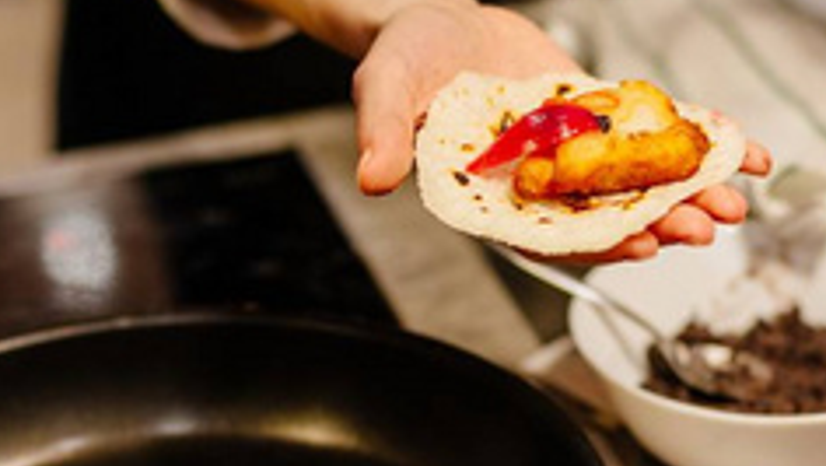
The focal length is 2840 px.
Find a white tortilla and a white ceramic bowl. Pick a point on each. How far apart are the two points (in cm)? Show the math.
White tortilla: pixel (544, 218), depth ≈ 101.3 cm
White ceramic bowl: pixel (726, 292), depth ≈ 110.8 cm
Gap in the image plane ≈ 7.2 cm
Depth gap = 110.8 - 101.3 = 9.5 cm
Distance = √(gap in the image plane² + depth gap²) = √(7.2² + 9.5²) = 11.9 cm
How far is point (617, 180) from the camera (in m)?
1.021
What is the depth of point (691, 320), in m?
1.086
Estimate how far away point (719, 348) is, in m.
1.060
